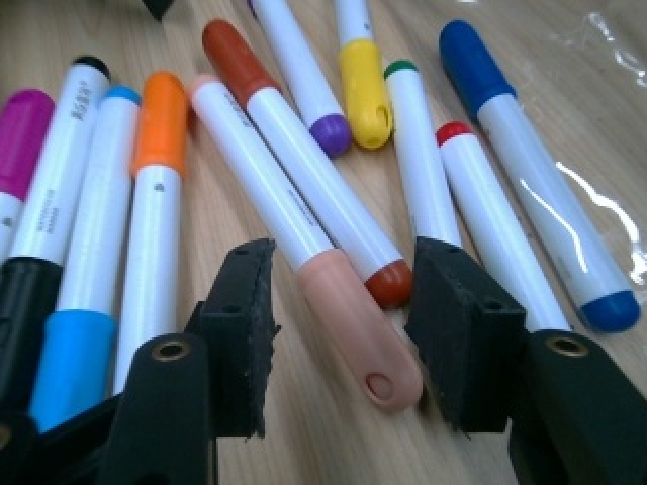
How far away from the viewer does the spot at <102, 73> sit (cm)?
Roughly 16.2 cm
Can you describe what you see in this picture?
Several white-barrelled markers with caps in different colours lie on a light wood-grain surface, with two black gripper fingers in the foreground.
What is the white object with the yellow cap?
A marker pen
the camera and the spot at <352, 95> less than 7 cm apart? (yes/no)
No
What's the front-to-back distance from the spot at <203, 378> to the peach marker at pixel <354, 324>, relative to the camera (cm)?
Roughly 5.8 cm
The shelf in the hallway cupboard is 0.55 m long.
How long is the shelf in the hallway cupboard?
The shelf in the hallway cupboard is 0.55 m long.
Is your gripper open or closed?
My gripper is open.
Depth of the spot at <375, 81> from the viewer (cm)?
Roughly 16.5 cm
